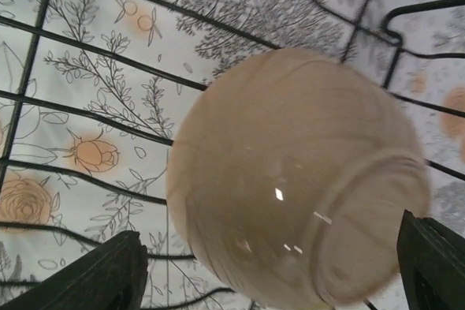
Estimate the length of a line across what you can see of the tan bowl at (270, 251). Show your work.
Actual size: about 9.5 cm
Edges: (241, 293), (356, 72)
Apparent size = sqrt((356 - 241)^2 + (293 - 72)^2) = 249 px
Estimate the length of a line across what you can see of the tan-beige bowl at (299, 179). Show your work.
Actual size: about 9.7 cm
Edges: (241, 294), (355, 71)
Apparent size = sqrt((355 - 241)^2 + (294 - 71)^2) = 250 px
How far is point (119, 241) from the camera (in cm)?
8.1
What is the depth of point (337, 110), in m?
0.117
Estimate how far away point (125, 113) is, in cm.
16.3
